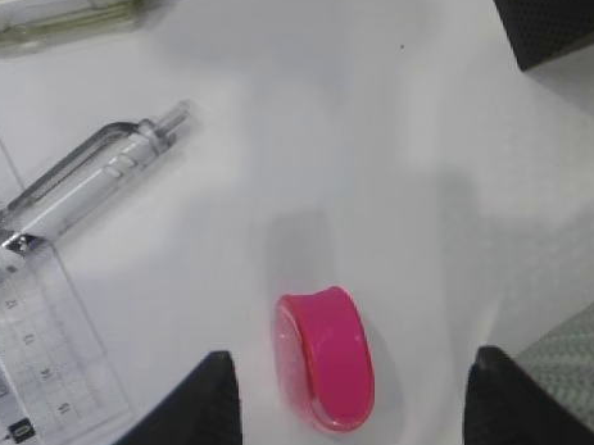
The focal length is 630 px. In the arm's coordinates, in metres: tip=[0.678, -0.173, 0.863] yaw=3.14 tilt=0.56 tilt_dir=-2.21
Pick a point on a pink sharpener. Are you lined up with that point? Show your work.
Pink sharpener: at (321, 345)
Where the gripper would land: (270, 327)
Offset right in the image ~ 0.009 m
Offset up in the image ~ -0.003 m
Image right, in the arm's axes = (cos(yaw), sin(yaw)) = (cos(3.14), sin(3.14)) = (-1.000, 0.002)
Image up, in the arm's axes = (-sin(yaw), cos(yaw)) = (-0.002, -1.000)
Move = offset right * image right + offset up * image up = 0.009 * (-1.000, 0.002) + (-0.003) * (-0.002, -1.000) = (-0.009, 0.003) m
Goal = tip + move = (0.678, -0.173) + (-0.009, 0.003) = (0.669, -0.170) m
Distance to move = sqrt((-0.009)**2 + 0.003**2) = 0.009 m
Lined up (within 0.02 m)? 0.009 < 0.02, so yes
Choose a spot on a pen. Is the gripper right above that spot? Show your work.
Pen: at (110, 159)
Where the gripper would land: (270, 327)
Offset right in the image ~ -0.042 m
Offset up in the image ~ 0.048 m
Image right, in the arm's axes = (cos(yaw), sin(yaw)) = (cos(3.14), sin(3.14)) = (-1.000, 0.002)
Image up, in the arm's axes = (-sin(yaw), cos(yaw)) = (-0.002, -1.000)
Move = offset right * image right + offset up * image up = -0.042 * (-1.000, 0.002) + 0.048 * (-0.002, -1.000) = (0.042, -0.048) m
Goal = tip + move = (0.678, -0.173) + (0.042, -0.048) = (0.720, -0.221) m
Distance to move = sqrt(0.042**2 + (-0.048)**2) = 0.064 m
Lined up (within 0.02 m)? 0.064 >= 0.02, so no
